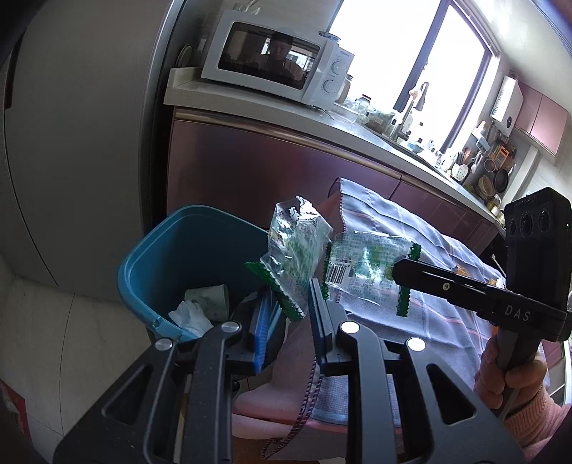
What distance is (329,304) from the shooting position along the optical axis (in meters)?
0.097

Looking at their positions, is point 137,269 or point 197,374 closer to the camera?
point 197,374

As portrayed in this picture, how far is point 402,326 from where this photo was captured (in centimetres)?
20.3

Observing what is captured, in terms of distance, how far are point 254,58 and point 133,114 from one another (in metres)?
0.408

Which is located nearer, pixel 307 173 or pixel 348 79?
pixel 307 173

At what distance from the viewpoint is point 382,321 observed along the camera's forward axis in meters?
0.199

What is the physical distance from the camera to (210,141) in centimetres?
47.0

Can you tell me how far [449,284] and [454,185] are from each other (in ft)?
4.003

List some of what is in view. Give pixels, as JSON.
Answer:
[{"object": "bright window", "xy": [400, 50]}]

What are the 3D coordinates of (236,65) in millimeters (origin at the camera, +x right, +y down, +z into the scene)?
(-154, -496, 509)

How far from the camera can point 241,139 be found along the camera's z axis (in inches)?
19.11

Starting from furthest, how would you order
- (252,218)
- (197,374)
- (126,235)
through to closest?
1. (252,218)
2. (126,235)
3. (197,374)

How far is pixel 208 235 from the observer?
0.336 metres

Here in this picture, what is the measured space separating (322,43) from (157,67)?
0.482 m

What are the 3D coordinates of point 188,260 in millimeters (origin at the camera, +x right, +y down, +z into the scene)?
(-169, 50, 346)

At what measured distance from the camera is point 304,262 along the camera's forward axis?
0.121 meters

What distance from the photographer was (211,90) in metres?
0.428

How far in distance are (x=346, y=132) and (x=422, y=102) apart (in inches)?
26.70
